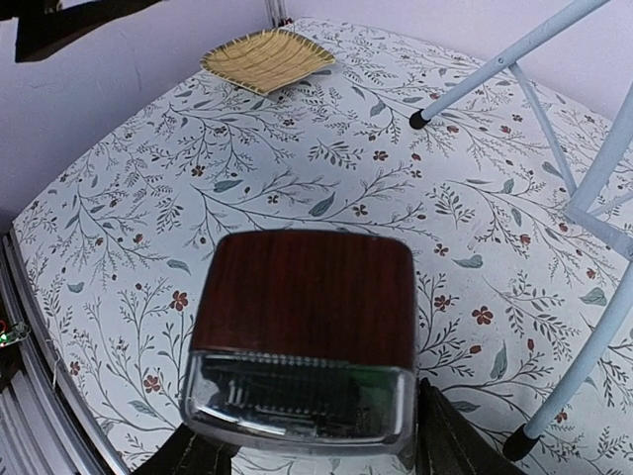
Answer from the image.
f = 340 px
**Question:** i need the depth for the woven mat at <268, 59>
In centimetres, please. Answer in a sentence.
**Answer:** The woven mat at <268, 59> has a depth from the camera of 50.7 centimetres.

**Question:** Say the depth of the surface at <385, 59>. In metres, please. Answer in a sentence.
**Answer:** The range from the camera to the surface at <385, 59> is 0.488 metres.

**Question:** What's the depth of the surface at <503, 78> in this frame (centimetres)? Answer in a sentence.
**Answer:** In this image, the depth of the surface at <503, 78> is roughly 44.0 centimetres.

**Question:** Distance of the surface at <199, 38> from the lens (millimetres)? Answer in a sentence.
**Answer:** From where the picture was taken, the surface at <199, 38> is about 569 millimetres away.

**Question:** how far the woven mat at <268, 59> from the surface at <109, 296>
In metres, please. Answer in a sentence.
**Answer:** The woven mat at <268, 59> and the surface at <109, 296> sit about 0.433 metres from each other.

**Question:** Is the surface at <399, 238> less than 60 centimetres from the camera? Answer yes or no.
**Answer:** yes

